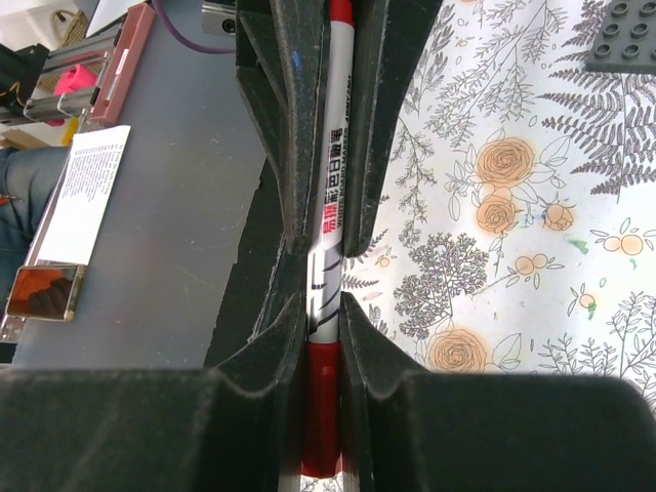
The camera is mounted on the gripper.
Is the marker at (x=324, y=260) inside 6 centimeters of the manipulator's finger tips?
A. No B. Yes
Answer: B.
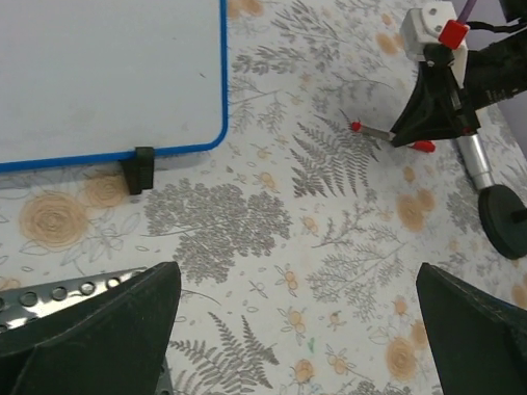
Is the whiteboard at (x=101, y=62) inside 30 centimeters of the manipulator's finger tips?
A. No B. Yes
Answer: B.
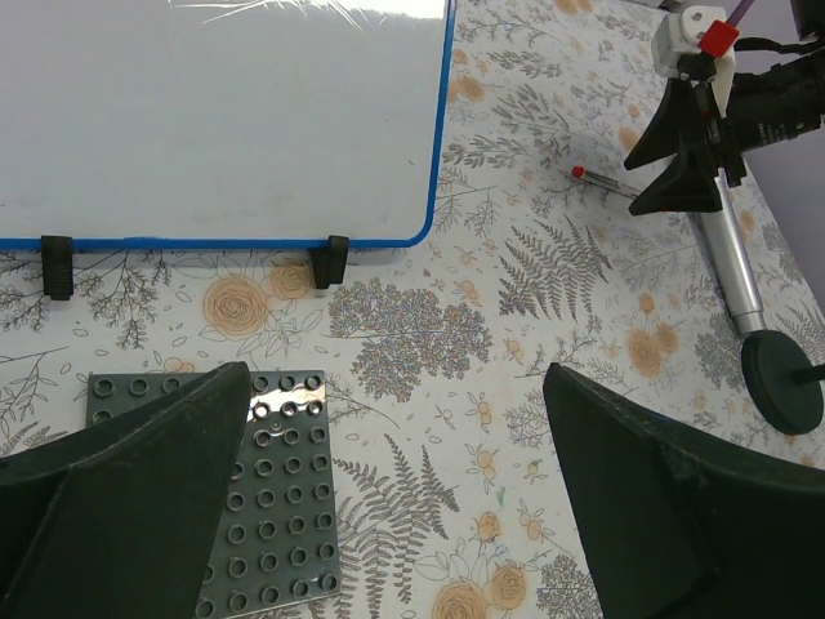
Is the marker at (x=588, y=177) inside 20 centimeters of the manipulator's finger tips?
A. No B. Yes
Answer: A.
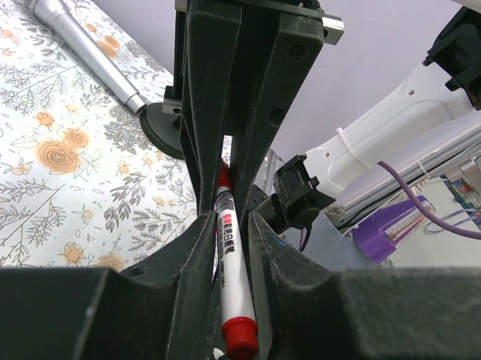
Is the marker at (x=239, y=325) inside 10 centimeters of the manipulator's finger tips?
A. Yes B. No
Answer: A.
